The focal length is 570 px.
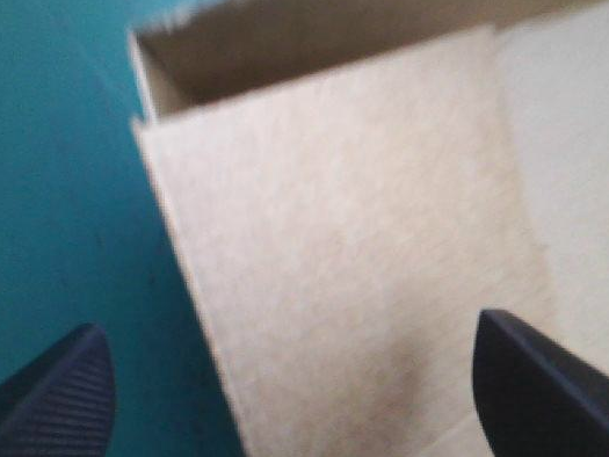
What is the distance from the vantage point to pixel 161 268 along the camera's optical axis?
0.722 feet

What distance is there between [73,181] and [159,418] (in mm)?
98

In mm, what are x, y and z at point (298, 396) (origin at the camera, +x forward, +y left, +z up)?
(120, 1, -35)

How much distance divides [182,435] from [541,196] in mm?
165

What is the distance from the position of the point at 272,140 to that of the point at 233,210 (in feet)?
0.052

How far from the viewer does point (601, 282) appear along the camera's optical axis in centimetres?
21.9

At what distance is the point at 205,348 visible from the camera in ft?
0.739

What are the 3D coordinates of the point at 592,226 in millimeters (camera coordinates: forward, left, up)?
(215, -105, 1)

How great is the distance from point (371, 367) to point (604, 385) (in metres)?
0.050

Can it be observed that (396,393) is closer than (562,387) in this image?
No

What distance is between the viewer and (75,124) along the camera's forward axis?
210 mm

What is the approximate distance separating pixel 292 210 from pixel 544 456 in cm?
6.0

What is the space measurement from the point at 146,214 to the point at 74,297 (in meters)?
0.043

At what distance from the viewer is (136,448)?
9.07 inches

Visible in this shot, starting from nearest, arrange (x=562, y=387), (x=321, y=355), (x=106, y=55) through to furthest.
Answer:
(x=562, y=387), (x=321, y=355), (x=106, y=55)

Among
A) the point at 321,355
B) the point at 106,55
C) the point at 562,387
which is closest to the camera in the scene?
the point at 562,387

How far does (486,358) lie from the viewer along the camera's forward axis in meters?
0.115

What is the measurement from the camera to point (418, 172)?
13.1 centimetres

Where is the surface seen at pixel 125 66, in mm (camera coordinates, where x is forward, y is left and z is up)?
(207, 65, 59)

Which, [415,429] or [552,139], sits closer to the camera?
[415,429]

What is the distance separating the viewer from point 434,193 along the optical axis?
0.439ft

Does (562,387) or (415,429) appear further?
(415,429)

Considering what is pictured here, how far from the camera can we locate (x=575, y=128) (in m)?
0.210
